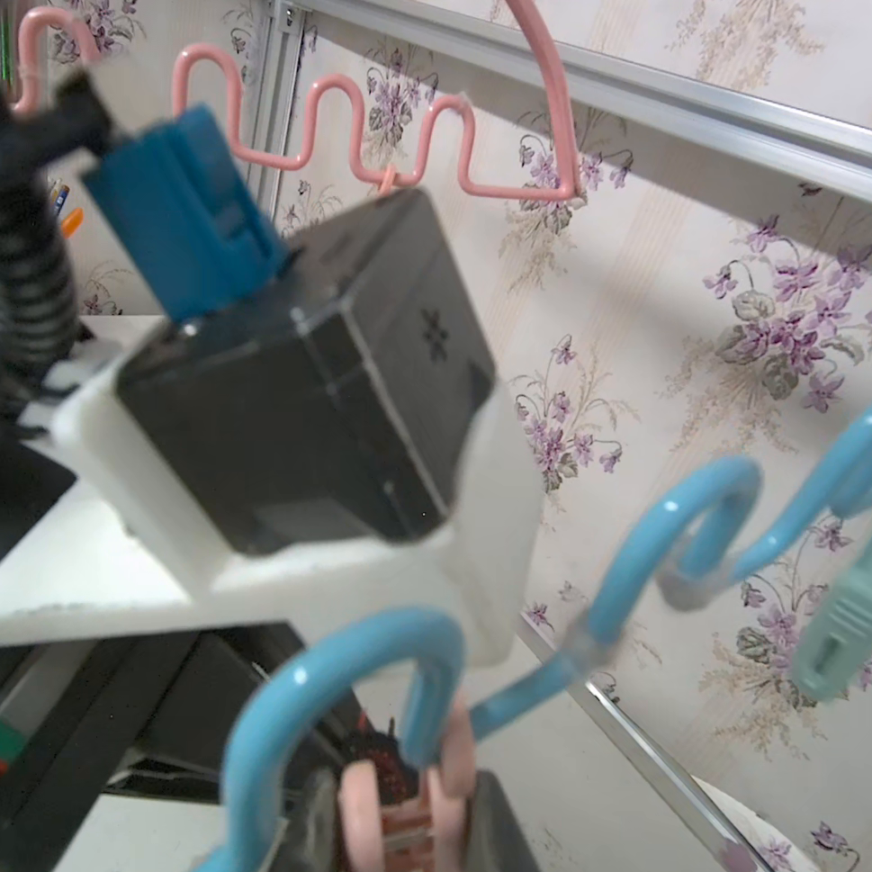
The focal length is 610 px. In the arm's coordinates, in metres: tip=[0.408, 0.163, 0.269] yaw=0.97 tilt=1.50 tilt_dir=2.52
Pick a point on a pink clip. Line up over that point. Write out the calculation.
Pink clip: pixel (400, 829)
Going straight down, the gripper lands at: (398, 804)
Error right in the picture ≈ -0.002 m
Error up in the picture ≈ -0.010 m
Picture right, in the arm's axes = (cos(yaw), sin(yaw)) = (cos(0.97), sin(0.97)) = (0.565, 0.825)
Picture up, in the arm's axes = (-sin(yaw), cos(yaw)) = (-0.825, 0.565)
Move = error right · picture right + error up · picture up = -0.002 · (0.565, 0.825) + (-0.010) · (-0.825, 0.565) = (0.007, -0.007) m
Target = tip + move = (0.408, 0.163) + (0.007, -0.007) = (0.415, 0.156) m
Length of the move = √(0.007² + (-0.007)²) = 0.010 m
Lined up to begin with (within 0.02 m)? 0.010 < 0.02, so yes
